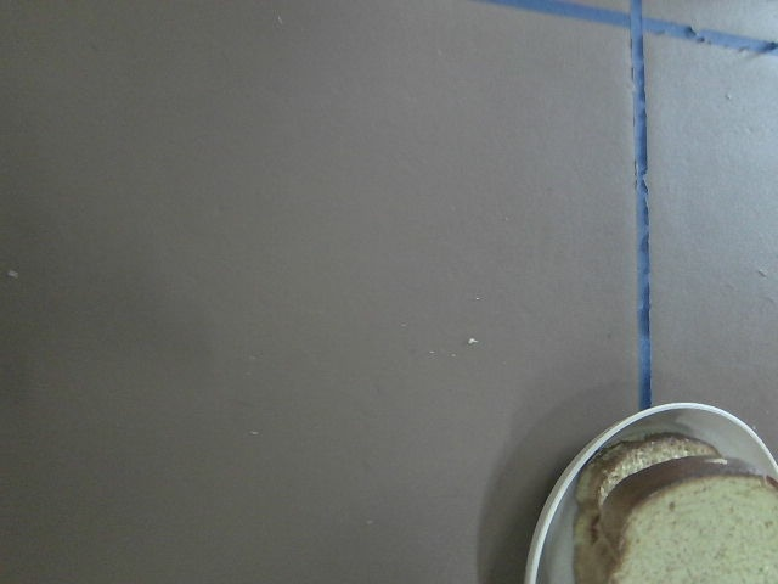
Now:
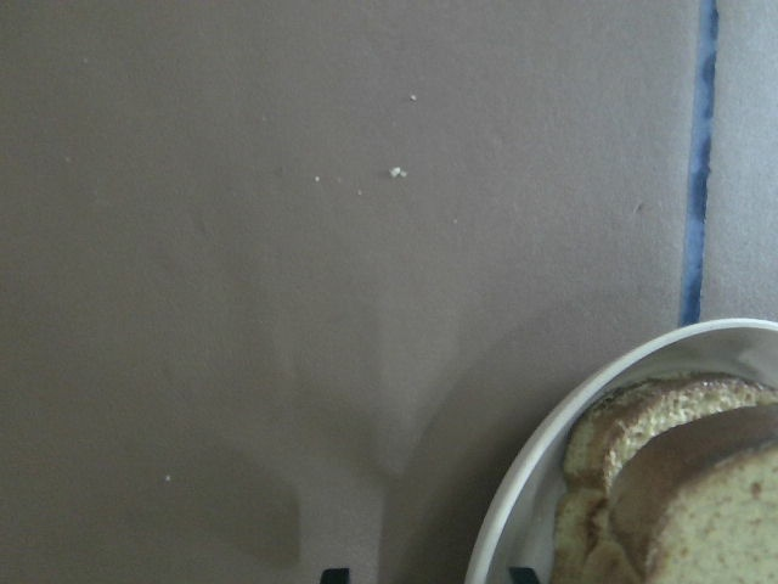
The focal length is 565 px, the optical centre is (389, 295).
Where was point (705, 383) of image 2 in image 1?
[652, 442]
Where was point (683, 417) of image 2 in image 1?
[641, 464]
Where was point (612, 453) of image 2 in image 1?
[601, 488]
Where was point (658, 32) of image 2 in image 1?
[612, 230]
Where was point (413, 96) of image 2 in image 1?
[478, 298]
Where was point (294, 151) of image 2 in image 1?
[419, 339]
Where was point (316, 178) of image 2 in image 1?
[431, 351]
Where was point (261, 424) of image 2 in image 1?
[413, 488]
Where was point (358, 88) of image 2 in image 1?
[448, 299]
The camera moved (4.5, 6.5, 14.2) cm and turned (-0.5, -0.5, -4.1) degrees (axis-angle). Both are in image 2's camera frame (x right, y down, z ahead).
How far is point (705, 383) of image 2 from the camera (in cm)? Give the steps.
Match in image 1: (652, 442)
Lens distortion: small
Without the rotation = (652, 442) rotated by (0.5, 0.5, 4.1) degrees = (646, 456)
Disparity in y = 456 - 383 = 73 px
Pixels from centre = 456 - 295 = 161 px
Depth = (focal length * move down - pixels from centre * move ahead) / disparity = (565 * 6.5 - 161 * 14.2) / 73 = (3672.5 - 2286.2) / 73 = 1386.3 / 73 = 19.0 cm
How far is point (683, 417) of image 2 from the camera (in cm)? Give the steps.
Match in image 1: (641, 464)
Lens distortion: small
Without the rotation = (641, 464) rotated by (0.5, 0.5, 4.1) degrees = (634, 477)
Disparity in y = 477 - 417 = 60 px
Pixels from centre = 477 - 295 = 182 px
Depth = (focal length * move down - pixels from centre * move ahead) / disparity = (565 * 6.5 - 182 * 14.2) / 60 = (3672.5 - 2584.4) / 60 = 1088.1 / 60 = 18.1 cm
